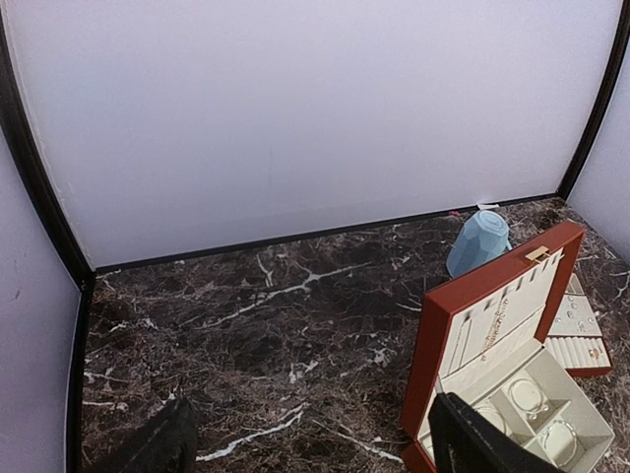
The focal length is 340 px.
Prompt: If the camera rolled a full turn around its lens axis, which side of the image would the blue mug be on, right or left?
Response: right

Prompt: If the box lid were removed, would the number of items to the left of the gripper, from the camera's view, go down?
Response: no

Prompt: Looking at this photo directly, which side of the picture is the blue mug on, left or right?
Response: right

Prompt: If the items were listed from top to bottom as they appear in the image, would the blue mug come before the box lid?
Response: yes

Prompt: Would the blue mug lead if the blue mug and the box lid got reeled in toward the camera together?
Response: no

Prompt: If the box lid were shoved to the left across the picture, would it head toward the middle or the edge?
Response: the middle

